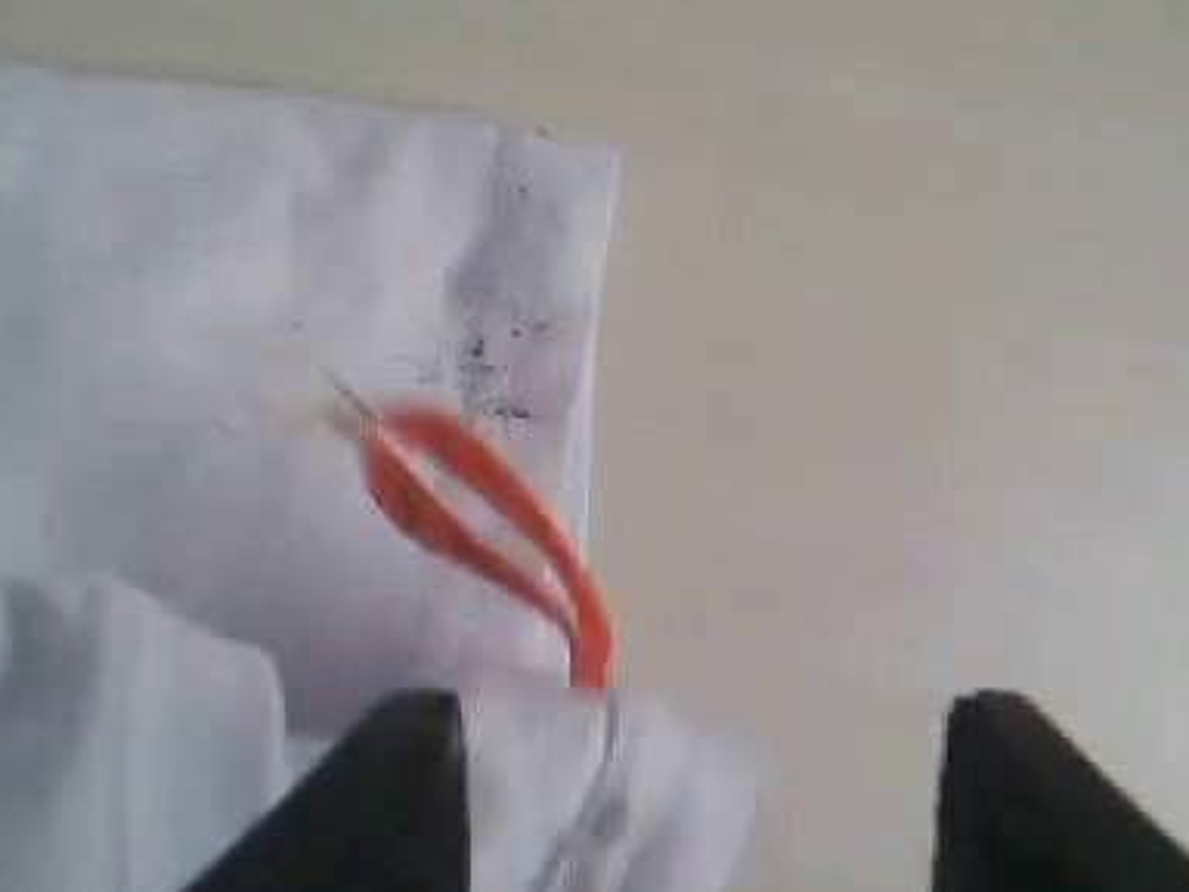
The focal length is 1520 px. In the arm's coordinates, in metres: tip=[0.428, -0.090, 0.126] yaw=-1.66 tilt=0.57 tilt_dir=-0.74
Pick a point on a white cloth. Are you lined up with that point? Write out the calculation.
White cloth: at (41, 314)
Going straight down, the gripper lands at: (358, 629)
Offset right in the image ≈ -0.052 m
Offset up in the image ≈ 0.053 m
Image right, in the arm's axes = (cos(yaw), sin(yaw)) = (cos(-1.66), sin(-1.66)) = (-0.089, -0.996)
Image up, in the arm's axes = (-sin(yaw), cos(yaw)) = (0.996, -0.089)
Move = offset right * image right + offset up * image up = -0.052 * (-0.089, -0.996) + 0.053 * (0.996, -0.089) = (0.057, 0.047) m
Target = tip + move = (0.428, -0.090) + (0.057, 0.047) = (0.485, -0.043) m
Distance to move = sqrt(0.057^2 + 0.047^2) = 0.074 m
Lined up (within 0.02 m)? 0.074 >= 0.02, so no
